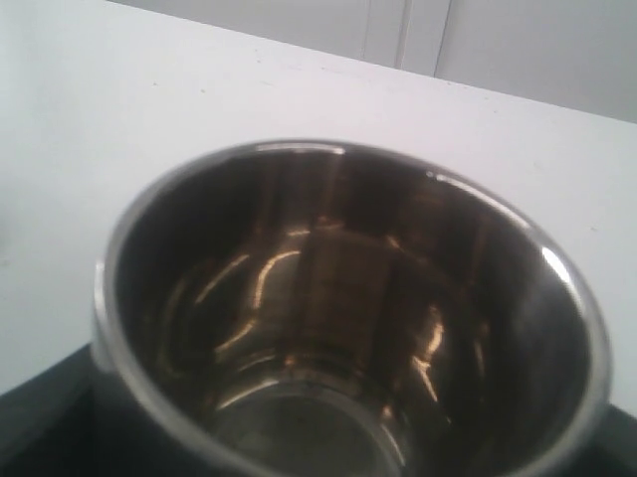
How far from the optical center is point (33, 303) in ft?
0.55

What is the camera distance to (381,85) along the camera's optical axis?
334 mm

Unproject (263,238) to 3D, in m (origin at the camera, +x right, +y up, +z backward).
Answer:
(-0.013, -0.005, -0.114)

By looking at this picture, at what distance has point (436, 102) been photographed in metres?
0.32

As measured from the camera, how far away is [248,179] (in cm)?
10.4

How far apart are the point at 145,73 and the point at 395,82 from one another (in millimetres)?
168

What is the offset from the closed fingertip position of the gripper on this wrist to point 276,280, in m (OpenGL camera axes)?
(-0.010, 0.016, 0.000)

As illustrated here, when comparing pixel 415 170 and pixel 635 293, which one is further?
pixel 635 293

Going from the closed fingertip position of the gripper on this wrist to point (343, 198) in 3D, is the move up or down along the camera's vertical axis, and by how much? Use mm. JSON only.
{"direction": "up", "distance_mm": 36}

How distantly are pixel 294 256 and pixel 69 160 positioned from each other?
0.555ft

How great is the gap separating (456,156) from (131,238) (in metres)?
0.21

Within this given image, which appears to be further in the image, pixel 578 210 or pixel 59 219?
pixel 578 210

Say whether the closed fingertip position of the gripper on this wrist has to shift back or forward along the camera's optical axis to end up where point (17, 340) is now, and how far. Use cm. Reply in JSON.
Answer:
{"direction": "forward", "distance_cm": 3.5}

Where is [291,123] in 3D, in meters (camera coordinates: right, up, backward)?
(-0.015, 0.054, -0.283)

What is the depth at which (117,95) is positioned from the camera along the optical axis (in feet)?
0.98

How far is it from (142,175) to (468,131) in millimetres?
181

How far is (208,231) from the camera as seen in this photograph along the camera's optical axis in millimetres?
102

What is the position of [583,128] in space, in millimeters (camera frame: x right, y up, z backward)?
(159, 53, -296)

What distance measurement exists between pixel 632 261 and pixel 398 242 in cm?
14.2

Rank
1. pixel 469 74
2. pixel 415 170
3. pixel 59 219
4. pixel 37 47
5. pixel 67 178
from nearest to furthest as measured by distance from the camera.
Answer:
pixel 415 170
pixel 59 219
pixel 67 178
pixel 37 47
pixel 469 74

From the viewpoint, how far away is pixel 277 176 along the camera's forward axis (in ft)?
0.35

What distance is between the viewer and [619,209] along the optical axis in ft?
0.76

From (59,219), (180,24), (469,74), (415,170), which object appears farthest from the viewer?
(469,74)

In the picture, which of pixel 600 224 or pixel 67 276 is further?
pixel 600 224

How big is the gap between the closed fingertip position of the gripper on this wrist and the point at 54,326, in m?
0.09

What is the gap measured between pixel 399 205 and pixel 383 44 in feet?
2.58

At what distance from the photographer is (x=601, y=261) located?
0.20 m
